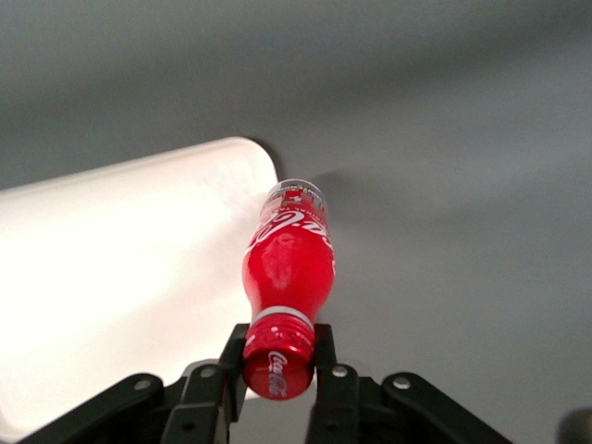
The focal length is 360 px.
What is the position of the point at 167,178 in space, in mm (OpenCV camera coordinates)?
(-124, -42, 334)

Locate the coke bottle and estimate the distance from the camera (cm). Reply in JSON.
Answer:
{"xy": [289, 268], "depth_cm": 16.5}

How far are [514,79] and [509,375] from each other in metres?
0.308

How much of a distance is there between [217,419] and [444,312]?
327 mm

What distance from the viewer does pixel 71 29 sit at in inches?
12.10

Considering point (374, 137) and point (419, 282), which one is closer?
point (374, 137)

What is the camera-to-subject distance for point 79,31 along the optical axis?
12.12 inches

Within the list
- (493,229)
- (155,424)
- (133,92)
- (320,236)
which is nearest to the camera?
(155,424)

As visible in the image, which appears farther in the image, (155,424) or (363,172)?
(363,172)

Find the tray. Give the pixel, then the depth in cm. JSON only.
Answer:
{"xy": [121, 268], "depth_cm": 35.3}

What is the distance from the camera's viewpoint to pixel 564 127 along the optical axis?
33.0 cm

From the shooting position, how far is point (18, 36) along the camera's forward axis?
30.8 centimetres

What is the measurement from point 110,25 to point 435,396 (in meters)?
0.365

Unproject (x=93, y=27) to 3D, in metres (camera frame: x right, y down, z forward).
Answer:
(-0.180, -0.170, 0.307)

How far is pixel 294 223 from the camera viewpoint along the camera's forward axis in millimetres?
193

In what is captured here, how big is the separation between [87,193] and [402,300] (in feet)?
1.077

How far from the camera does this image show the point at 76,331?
1.206 feet

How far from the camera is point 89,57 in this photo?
0.312m

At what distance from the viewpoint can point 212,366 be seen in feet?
0.370
